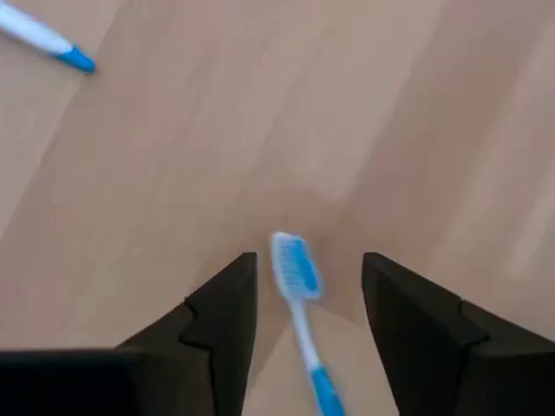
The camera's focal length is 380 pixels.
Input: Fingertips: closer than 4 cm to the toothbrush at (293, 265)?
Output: No
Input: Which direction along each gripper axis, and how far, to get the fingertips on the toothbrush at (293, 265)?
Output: 0.4 cm left; 3.5 cm down; 6.4 cm forward
